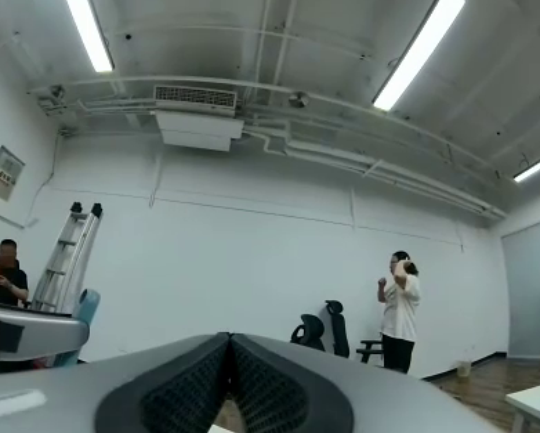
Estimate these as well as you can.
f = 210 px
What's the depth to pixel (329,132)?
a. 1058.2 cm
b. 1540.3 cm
a
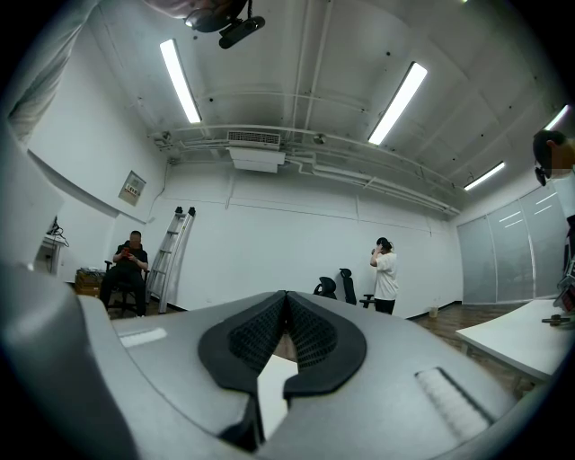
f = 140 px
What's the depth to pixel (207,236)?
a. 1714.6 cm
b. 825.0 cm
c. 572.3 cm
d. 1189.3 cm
b
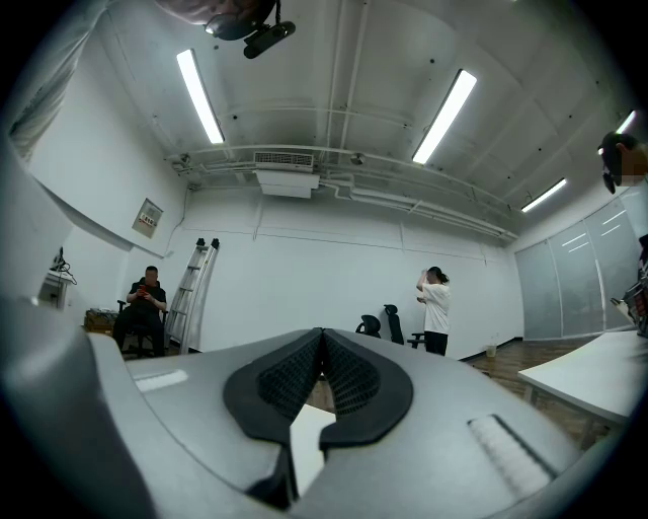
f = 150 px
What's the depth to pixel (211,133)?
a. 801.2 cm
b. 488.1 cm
b
